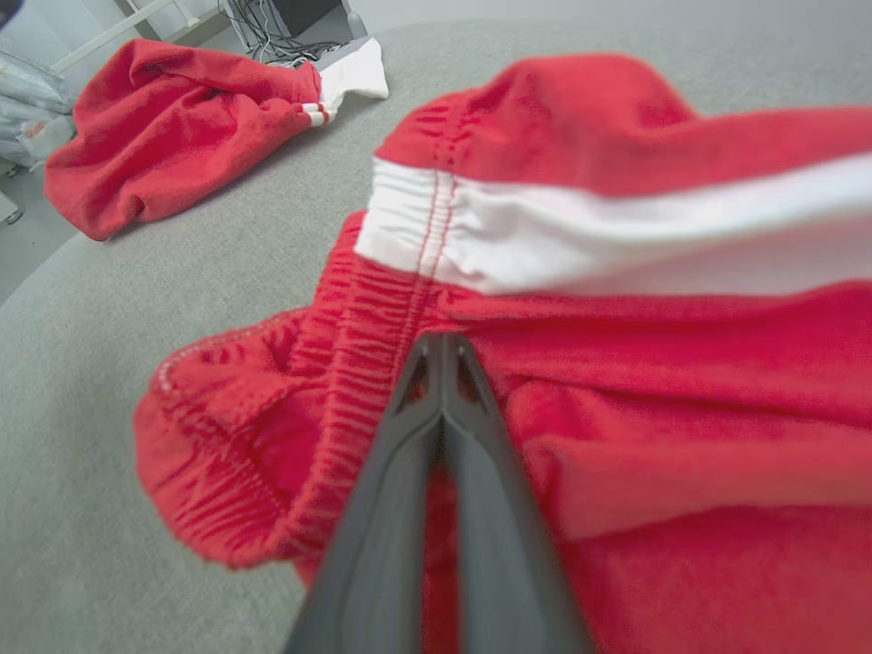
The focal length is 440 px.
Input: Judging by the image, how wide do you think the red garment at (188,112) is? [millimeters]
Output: 154 mm.
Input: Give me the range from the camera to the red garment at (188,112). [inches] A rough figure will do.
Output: 10 in.
